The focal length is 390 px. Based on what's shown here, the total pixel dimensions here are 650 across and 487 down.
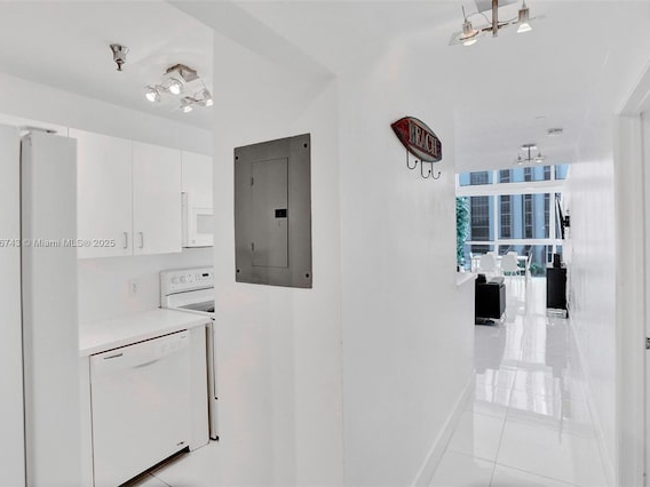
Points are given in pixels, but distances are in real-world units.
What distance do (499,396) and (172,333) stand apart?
8.93 ft

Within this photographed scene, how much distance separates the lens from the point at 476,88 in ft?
9.22

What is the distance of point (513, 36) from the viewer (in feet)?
6.79

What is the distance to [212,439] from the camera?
9.28ft

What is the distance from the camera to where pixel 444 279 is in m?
2.71

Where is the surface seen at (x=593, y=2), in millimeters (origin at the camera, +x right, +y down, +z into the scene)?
(1212, -1087, 1713)

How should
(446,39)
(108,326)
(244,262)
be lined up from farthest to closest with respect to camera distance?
(108,326) → (446,39) → (244,262)

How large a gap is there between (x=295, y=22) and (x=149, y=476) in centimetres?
266

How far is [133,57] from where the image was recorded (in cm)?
218

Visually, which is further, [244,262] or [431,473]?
[431,473]

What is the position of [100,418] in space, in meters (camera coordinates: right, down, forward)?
(-1.24, 0.97, 2.17)

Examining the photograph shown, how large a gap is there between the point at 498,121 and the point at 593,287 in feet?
5.83

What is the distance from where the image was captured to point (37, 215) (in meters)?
1.29

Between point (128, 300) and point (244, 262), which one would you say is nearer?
point (244, 262)

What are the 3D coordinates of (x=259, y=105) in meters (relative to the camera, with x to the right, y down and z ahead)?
(-0.27, -0.57, 1.60)

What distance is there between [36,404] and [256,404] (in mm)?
761

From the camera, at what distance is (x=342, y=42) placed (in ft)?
4.48

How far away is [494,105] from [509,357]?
276cm

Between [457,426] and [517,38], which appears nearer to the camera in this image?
[517,38]

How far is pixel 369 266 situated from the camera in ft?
5.18

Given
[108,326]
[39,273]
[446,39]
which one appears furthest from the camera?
[108,326]

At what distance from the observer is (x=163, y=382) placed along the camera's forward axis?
98.5 inches

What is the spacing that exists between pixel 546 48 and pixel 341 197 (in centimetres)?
176
